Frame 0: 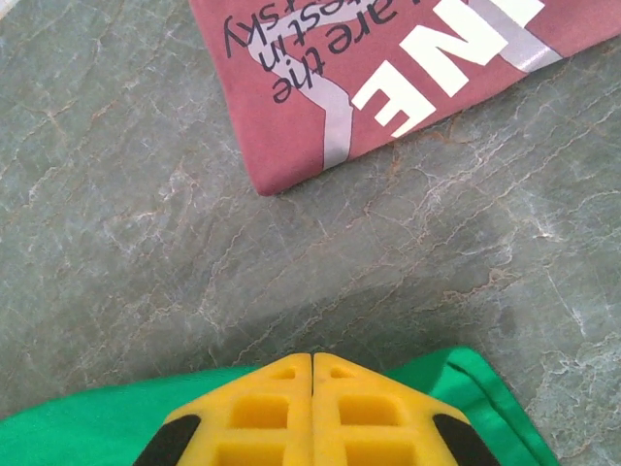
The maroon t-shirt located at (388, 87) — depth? Roughly 16.8 centimeters
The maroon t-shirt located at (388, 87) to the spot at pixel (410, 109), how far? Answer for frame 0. Roughly 1.4 centimeters
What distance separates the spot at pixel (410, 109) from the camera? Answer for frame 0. Roughly 16.7 centimeters
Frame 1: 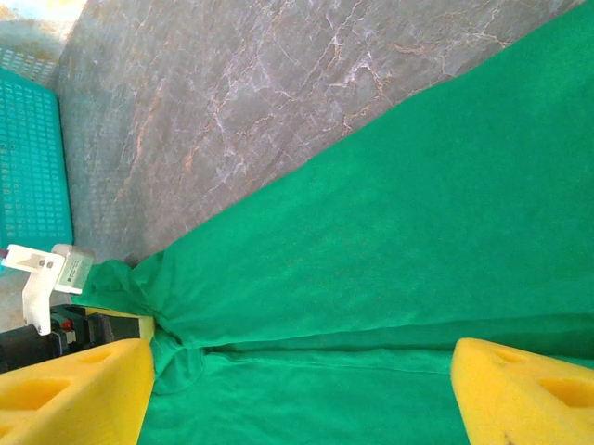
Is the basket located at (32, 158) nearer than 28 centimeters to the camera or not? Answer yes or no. No
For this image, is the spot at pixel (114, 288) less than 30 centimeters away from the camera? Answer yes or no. No
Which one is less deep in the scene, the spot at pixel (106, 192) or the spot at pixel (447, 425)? The spot at pixel (447, 425)
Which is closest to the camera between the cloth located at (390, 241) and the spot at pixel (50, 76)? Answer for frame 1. The cloth located at (390, 241)
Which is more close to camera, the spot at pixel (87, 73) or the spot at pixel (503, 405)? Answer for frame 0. The spot at pixel (503, 405)
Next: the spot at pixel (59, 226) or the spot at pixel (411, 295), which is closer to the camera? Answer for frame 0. The spot at pixel (411, 295)
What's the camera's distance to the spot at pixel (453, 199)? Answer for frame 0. Roughly 18.4 centimeters
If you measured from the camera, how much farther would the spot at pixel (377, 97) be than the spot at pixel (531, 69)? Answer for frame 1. Roughly 5.9 centimeters
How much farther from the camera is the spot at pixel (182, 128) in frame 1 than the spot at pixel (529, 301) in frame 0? 20.5 centimeters
